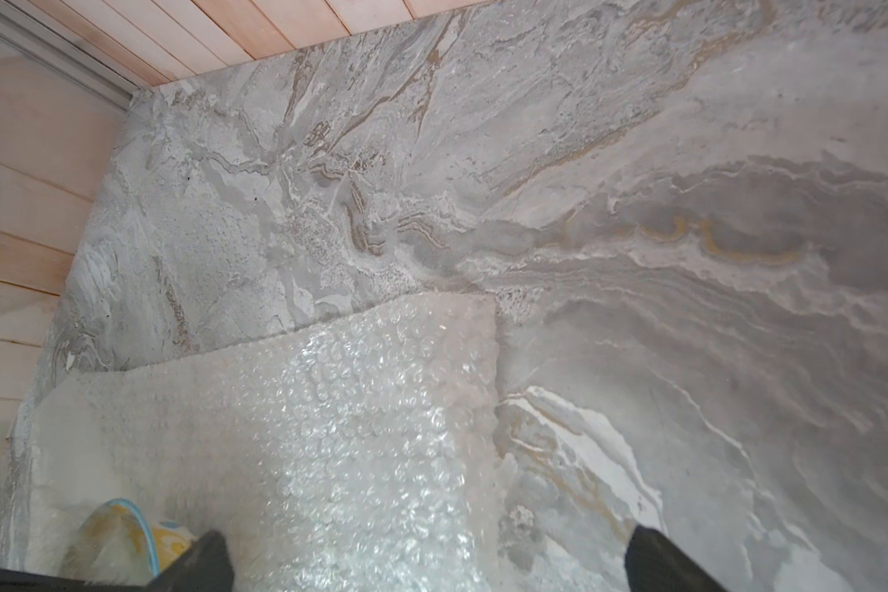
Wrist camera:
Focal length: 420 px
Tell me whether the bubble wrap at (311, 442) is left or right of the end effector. left
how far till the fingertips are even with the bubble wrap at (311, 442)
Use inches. approx. 4.5in
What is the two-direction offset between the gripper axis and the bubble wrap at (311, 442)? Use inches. 2.7in left and 2.9in down
